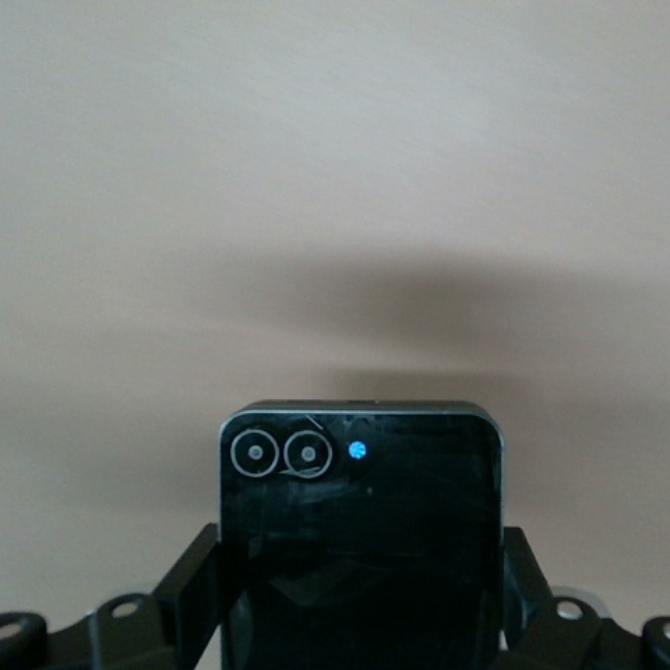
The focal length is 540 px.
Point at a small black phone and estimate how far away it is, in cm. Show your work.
Position in the image: (360, 508)
Edge pixels: (221, 535), (501, 535)
Span in pixels = 501 - 221 = 280 px
Real span ≈ 6.9 cm
Depth = focal length × real span / span in pixels = 540 × 6.9 / 280 = 13.3 cm
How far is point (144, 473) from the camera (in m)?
0.249
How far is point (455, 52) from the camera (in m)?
0.197
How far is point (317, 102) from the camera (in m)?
0.203
